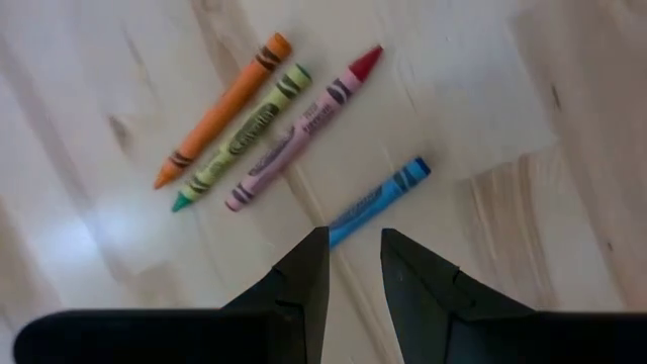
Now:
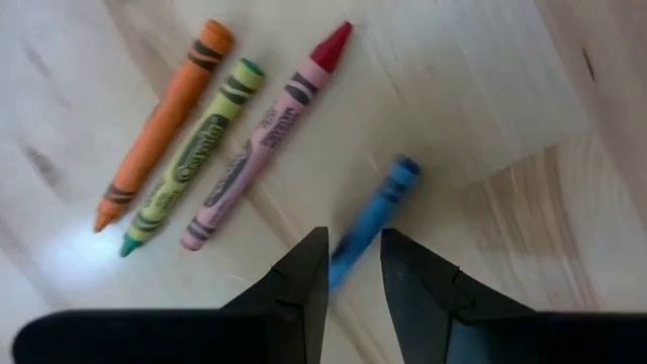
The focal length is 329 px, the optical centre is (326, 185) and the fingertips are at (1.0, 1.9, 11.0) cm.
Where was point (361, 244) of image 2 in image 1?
[367, 215]
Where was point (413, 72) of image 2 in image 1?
[425, 89]
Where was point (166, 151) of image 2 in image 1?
[225, 128]
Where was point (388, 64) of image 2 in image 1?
[407, 80]
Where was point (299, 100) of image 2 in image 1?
[336, 100]
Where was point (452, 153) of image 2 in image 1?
[449, 154]
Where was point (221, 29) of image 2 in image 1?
[283, 40]
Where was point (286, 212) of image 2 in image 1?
[313, 189]
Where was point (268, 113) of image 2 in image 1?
[310, 107]
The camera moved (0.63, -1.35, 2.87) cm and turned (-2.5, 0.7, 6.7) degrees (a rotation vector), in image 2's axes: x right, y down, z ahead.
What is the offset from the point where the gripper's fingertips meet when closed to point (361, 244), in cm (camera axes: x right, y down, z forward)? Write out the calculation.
Same point in image 1: (367, 215)
Lens distortion: small
Corrected for the turn = (367, 215) rotated by (2.5, -0.7, -6.7) degrees = (365, 196)
Disparity in y = 196 - 244 = -48 px
Pixels from centre = 196 - 185 = 11 px
Depth = (focal length × move down - pixels from centre × move ahead) / disparity = (329 × (-1.35) - 11 × 2.87) / (-48) = (-444.15 - 31.57) / (-48) = -475.72 / (-48) = 9.9 cm
Right of the camera = (x - centre x) × depth / focal length = (361 - 326) × 9.9 / 329 = 1.1 cm
Down from the camera = (y - centre y) × depth / focal length = (244 - 185) × 9.9 / 329 = 1.8 cm
From the fingertips = (right, down, depth) - fingertips = (1.1, 1.8, 9.9) - (1.0, 1.9, 11.0) = (0.1, -0.1, -1.1) cm
Would closing now pinch that exact spot? yes
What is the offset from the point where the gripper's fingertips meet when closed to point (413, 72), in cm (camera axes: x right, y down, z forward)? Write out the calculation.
Same point in image 1: (425, 89)
Lens distortion: small
Corrected for the turn = (425, 89) rotated by (2.5, -0.7, -6.7) degrees = (409, 63)
Disparity in y = 63 - 72 = -9 px, too small to triangulate
Estimated depth ≈ 9.5 cm
Right of the camera = (x - centre x) × depth / focal length = (413 - 326) × 9.5 / 329 = 2.5 cm
Down from the camera = (y - centre y) × depth / focal length = (72 - 185) × 9.5 / 329 = -3.3 cm
From the fingertips = (right, down, depth) - fingertips = (2.5, -3.3, 9.5) - (1.0, 1.9, 11.0) = (1.5, -5.2, -1.5) cm
Would closing now pinch that exact spot? no
